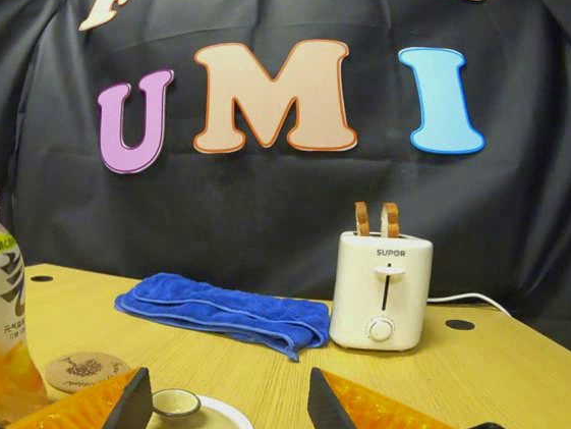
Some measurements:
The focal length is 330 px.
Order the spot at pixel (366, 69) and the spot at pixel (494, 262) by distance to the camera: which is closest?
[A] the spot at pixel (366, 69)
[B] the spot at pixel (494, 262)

[B] the spot at pixel (494, 262)

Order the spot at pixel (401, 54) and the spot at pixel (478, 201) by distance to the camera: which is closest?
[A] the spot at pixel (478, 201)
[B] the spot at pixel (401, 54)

[A] the spot at pixel (478, 201)

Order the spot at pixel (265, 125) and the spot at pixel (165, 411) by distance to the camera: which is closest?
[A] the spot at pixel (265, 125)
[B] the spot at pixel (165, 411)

[B] the spot at pixel (165, 411)

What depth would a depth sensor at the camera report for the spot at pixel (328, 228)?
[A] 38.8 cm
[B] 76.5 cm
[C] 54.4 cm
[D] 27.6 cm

[B] 76.5 cm

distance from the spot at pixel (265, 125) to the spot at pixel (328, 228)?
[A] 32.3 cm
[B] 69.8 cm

[A] 32.3 cm

